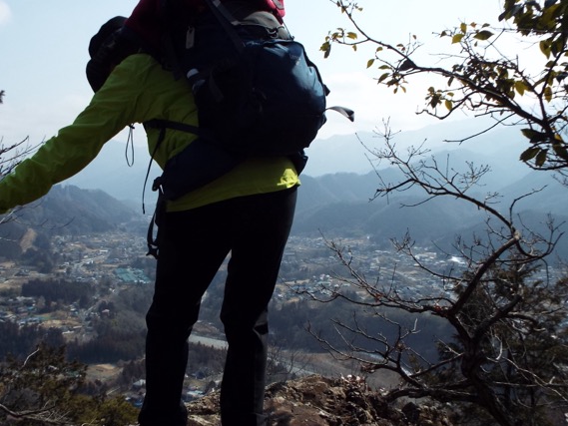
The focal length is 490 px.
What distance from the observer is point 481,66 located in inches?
131

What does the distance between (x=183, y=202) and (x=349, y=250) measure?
291 cm

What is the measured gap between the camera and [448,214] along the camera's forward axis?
238 feet

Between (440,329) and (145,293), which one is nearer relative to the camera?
(440,329)

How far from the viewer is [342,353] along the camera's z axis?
139 inches

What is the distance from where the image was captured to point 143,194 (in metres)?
1.98

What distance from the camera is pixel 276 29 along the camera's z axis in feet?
6.26

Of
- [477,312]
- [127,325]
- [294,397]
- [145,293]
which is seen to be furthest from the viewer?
[145,293]

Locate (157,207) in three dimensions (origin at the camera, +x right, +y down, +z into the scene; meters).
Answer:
(-0.50, -0.02, 1.91)

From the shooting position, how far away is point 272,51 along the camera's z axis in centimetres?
177

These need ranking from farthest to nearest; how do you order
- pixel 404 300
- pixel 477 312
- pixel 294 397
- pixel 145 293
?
1. pixel 145 293
2. pixel 477 312
3. pixel 404 300
4. pixel 294 397

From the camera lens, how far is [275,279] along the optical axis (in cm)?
214

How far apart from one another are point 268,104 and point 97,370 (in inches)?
1496

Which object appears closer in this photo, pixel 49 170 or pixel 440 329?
pixel 49 170

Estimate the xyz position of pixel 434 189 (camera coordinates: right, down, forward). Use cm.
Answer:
(107, -17, 357)

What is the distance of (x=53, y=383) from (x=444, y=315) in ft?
39.2

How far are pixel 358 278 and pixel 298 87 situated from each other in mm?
2224

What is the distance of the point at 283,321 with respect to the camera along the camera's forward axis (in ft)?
106

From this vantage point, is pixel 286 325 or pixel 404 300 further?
pixel 286 325

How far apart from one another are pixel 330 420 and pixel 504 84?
2.31 metres

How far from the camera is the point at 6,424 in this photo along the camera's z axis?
1245 cm

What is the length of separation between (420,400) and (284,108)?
9.06ft

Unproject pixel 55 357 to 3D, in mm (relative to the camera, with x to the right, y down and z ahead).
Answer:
(-6014, 3803, 12372)
